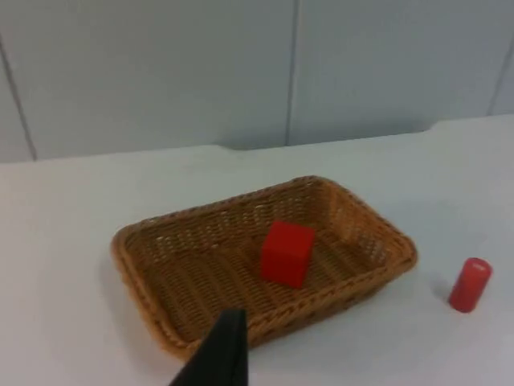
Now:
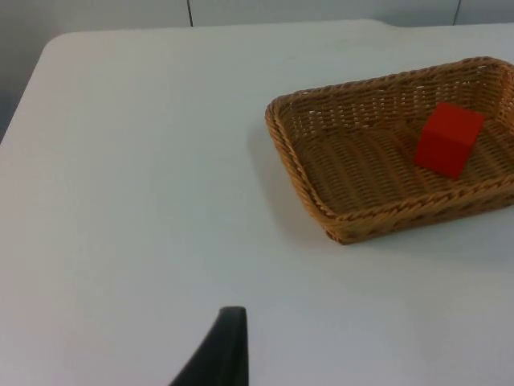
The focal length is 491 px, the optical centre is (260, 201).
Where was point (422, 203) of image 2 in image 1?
[267, 320]
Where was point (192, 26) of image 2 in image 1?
[34, 159]
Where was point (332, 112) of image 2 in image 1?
[180, 236]
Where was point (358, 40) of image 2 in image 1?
[203, 164]
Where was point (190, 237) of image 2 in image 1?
out of view
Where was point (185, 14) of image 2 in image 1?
[25, 148]
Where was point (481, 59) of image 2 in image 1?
[307, 177]
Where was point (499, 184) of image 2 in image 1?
[332, 292]
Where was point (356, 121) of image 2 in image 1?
[205, 242]
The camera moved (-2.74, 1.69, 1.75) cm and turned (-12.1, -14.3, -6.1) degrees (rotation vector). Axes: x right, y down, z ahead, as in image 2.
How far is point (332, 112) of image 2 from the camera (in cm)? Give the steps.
In image 1: (180, 236)
Lens distortion: small
Corrected for the turn = (180, 236) rotated by (12.1, 14.3, 6.1) degrees = (306, 129)
Parallax in x = 306 − 332 = -26 px
Pixels from centre = 306 − 260 = 46 px
Depth = (focal length × move right − pixels from centre × move ahead) ÷ parallax = (491 × (-2.74) − 46 × 1.75) ÷ (-26) = (-1345.34 − 80.5) ÷ (-26) = -1425.84 ÷ (-26) = 54.8 cm
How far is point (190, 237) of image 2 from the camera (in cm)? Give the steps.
In image 1: out of view, so can't triangulate
Depth ≈ 49.0 cm
